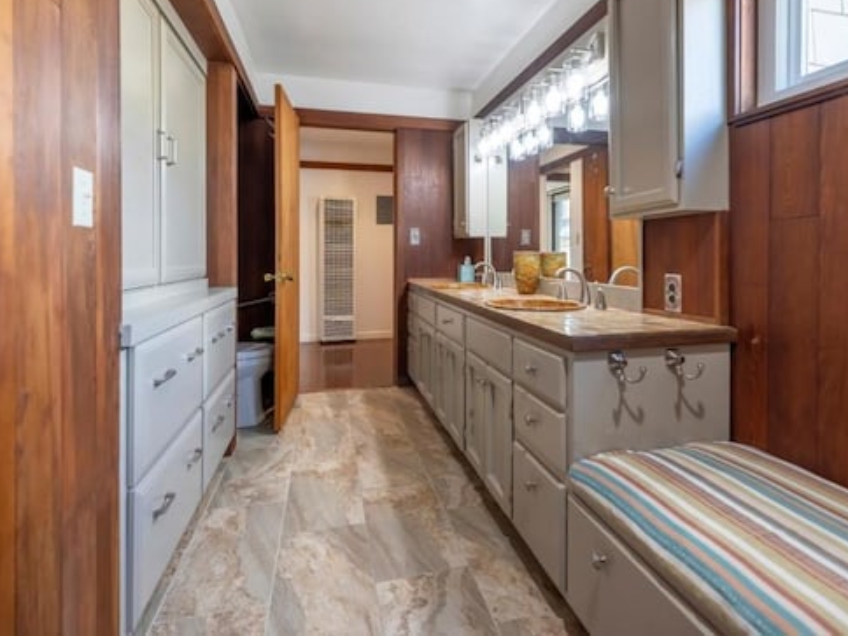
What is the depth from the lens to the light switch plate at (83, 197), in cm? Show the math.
Edges: (83, 168), (83, 227)
True size across the view ≈ 10.9 cm
Apparent size = 227 − 168 = 59 px
Focal length ≈ 470 px
Depth = focal length × true size ÷ apparent size = 470 × 10.9 ÷ 59 = 86.8 cm
